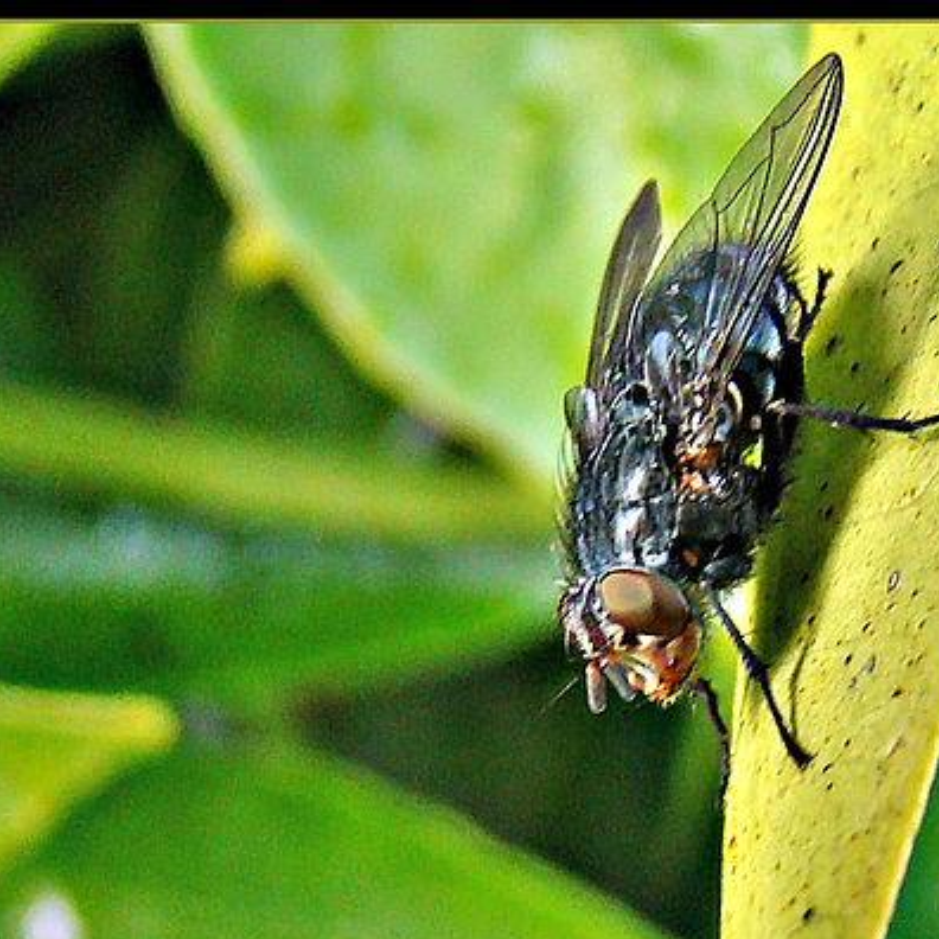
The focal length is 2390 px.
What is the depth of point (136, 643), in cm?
6.2
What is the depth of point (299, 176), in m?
0.057
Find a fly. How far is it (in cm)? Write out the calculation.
Location: (700, 416)
Opposite edges: (629, 693), (821, 60)
Span in the image = sqrt((821 - 629)^2 + (693 - 60)^2) = 661 px
True span: about 1.4 cm
Depth = focal length * true span / span in the image = 2390 * 1.4 / 661 = 5.1 cm
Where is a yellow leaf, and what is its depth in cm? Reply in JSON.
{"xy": [892, 508], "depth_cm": 3.8}
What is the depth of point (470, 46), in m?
0.056
